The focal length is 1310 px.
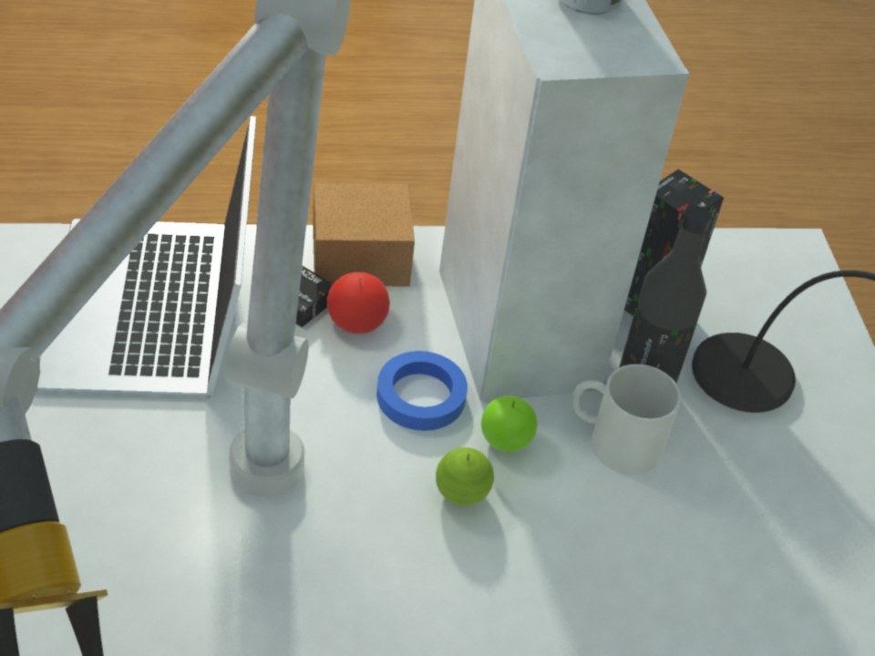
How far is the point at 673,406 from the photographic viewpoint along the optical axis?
62.33 inches

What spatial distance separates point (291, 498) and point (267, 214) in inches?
15.05

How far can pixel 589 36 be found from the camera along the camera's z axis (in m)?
1.380

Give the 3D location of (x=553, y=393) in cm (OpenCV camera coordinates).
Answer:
(14.9, 8.3, 168.0)

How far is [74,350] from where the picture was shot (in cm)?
164.2

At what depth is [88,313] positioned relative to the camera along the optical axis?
168.8 cm

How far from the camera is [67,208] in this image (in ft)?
9.356

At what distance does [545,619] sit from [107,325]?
671mm

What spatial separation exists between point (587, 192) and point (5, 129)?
6.503ft

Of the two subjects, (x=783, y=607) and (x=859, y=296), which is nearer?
(x=783, y=607)

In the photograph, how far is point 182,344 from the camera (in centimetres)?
166.6

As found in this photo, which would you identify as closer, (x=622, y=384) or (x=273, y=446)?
(x=273, y=446)

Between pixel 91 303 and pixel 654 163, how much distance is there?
0.752 meters

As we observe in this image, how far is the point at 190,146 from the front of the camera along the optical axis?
45.46 inches

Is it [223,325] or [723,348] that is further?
[723,348]

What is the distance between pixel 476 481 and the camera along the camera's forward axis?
4.937ft

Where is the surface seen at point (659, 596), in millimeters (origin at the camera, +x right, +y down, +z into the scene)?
(251, 303, 1483)

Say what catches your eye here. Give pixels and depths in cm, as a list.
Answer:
- laptop (159, 311): 170.4 cm
- mug (627, 432): 155.1 cm
